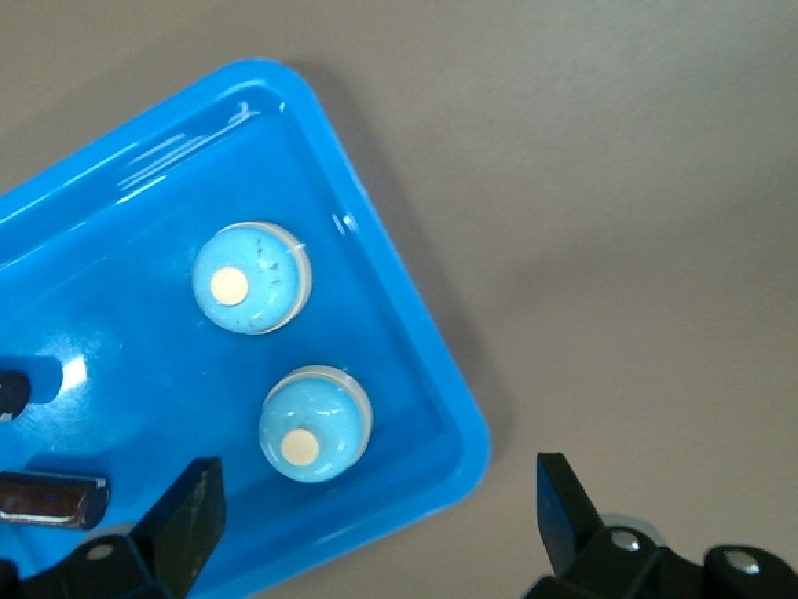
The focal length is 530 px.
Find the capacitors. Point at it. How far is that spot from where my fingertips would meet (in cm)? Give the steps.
Where the fingertips would meet: at (379, 464), depth: about 16.4 cm
Capacitors: at (43, 499), depth: about 30.4 cm
Forward = object depth - fingertip depth = 30.4 - 16.4 = 14.0 cm
Right of the fingertips: about -20.4 cm
Down from the fingertips: about 7.2 cm
Total distance = sqrt(forward^2 + right^2 + down^2) = sqrt(14.0^2 + (-20.4)^2 + 7.2^2) = 25.8 cm
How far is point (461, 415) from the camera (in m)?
0.282
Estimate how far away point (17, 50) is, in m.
0.311
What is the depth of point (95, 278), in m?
0.321
